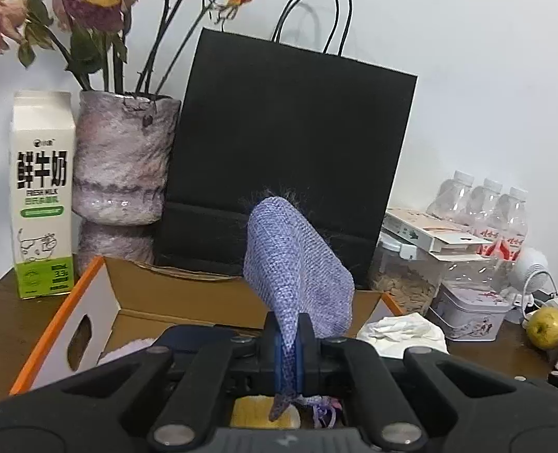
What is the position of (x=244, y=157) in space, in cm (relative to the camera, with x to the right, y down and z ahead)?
(-3.8, -7.7, 42.6)

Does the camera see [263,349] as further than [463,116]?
No

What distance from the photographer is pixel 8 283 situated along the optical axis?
400 mm

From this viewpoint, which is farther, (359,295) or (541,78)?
(541,78)

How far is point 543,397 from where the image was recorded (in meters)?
0.059

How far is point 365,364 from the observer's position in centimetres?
8.9

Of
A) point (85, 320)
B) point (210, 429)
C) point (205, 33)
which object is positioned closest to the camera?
point (210, 429)

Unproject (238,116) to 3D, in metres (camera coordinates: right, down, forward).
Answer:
(-0.045, -0.121, 0.413)

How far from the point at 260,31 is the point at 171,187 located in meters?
0.245

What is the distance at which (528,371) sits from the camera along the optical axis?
0.440 m

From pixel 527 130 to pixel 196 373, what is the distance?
0.679 m

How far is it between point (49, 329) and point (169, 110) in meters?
0.266

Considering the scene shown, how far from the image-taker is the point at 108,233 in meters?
0.429

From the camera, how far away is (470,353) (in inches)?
18.54

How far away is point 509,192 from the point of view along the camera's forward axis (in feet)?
1.908

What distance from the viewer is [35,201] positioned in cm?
35.9

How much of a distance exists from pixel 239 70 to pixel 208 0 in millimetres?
158

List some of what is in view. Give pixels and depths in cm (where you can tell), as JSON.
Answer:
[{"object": "green apple", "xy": [548, 327], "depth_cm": 47.5}, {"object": "purple woven cloth", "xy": [296, 271]}, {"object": "open cardboard box", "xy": [94, 312], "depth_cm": 33.8}, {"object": "crumpled white tissue", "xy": [400, 333]}, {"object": "black paper bag", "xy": [291, 151], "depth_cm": 42.7}, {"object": "floral tin", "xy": [472, 315], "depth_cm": 48.8}]
